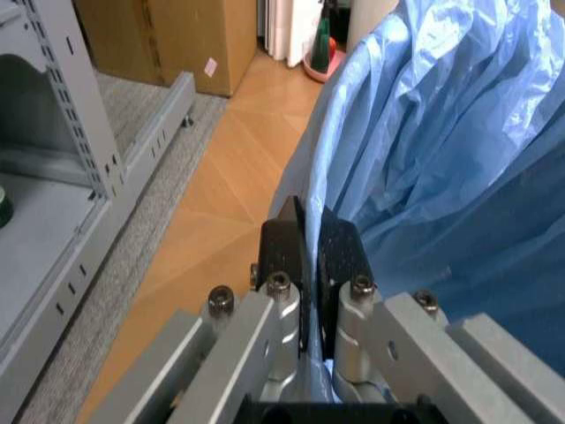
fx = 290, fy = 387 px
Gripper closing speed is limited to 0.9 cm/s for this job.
[request] Tell me the distance from the camera to the light-blue bag seen at (424, 159). Give it in cm.
[reply] 19
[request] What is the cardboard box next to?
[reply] The cardboard box is on the floor behind the grey metal rack.
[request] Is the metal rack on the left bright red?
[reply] No, the metal rack on the left is light grey.
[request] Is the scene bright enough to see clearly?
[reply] Yes, the scene is lit well enough to see the main objects, though the image is a little soft.
[request] How far does pixel (486, 148) sit from the light-blue bag seen at (424, 159)? Give it in cm.
[reply] 3
[request] Given pixel (66, 72) and pixel (486, 148), return the one farther from the camera.
[reply] pixel (66, 72)
[request] Pixel (498, 218) is how far from the camera? Give it in cm.
[reply] 19
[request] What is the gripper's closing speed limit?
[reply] 0.9 cm/s
